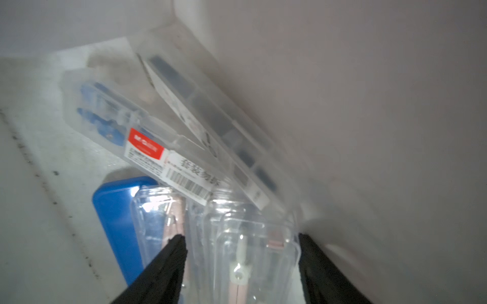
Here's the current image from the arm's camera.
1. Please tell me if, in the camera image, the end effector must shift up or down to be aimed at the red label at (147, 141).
up
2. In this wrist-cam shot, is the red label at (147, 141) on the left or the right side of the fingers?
left
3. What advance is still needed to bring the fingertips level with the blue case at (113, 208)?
1.1 in
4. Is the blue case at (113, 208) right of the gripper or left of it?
left
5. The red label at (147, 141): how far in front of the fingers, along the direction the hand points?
1.0 in
